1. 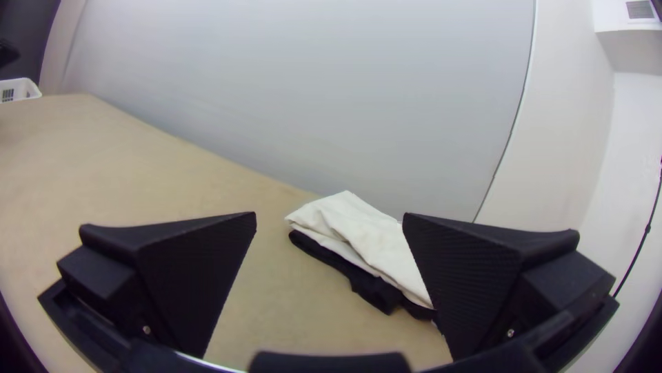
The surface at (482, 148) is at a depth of 0.623 m.
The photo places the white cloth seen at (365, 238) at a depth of 0.303 m.
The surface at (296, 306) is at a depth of 0.220 m.
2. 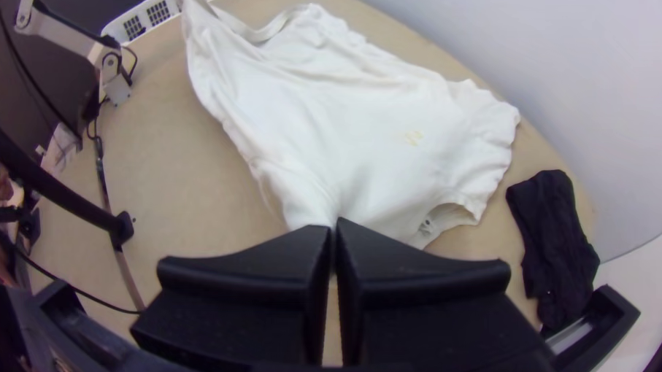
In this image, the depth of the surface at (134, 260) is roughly 0.273 m.
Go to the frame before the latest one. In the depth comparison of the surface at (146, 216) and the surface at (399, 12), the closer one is the surface at (146, 216).
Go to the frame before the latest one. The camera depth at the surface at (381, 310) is 0.251 m.
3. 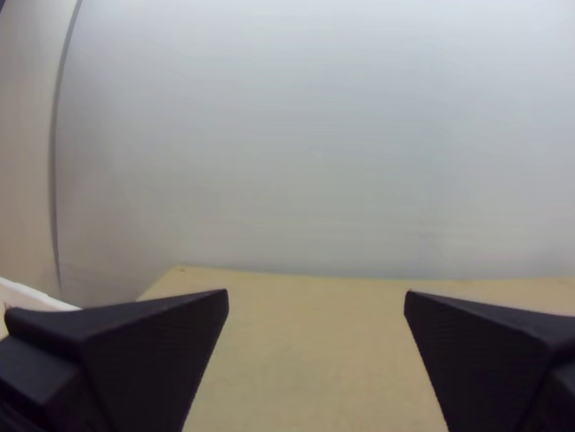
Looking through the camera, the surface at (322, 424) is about 0.188 m away.
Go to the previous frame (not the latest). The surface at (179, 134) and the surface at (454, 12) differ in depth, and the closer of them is the surface at (179, 134).
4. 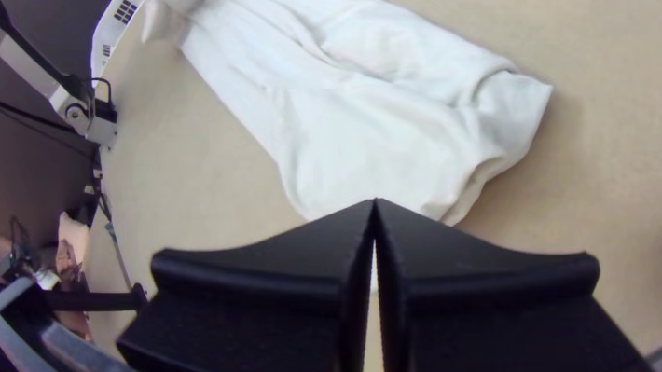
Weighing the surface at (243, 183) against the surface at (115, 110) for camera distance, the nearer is the surface at (243, 183).
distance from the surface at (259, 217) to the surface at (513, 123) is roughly 0.230 m
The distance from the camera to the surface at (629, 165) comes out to 0.146 m.
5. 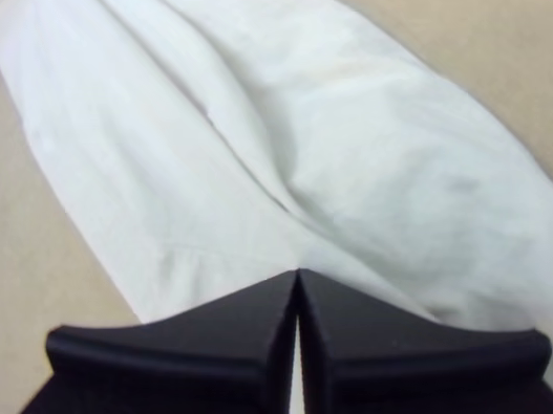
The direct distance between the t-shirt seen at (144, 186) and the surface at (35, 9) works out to 0.252 m.
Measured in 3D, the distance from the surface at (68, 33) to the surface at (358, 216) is 0.237 m.
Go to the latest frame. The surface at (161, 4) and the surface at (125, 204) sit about 0.117 m from each other.
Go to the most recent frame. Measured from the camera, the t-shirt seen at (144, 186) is 0.155 m away.
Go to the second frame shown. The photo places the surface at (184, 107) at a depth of 0.387 m.
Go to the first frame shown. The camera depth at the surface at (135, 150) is 0.367 m.
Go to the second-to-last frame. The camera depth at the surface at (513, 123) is 0.156 m.
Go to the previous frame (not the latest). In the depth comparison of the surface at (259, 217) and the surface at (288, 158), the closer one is the surface at (288, 158).
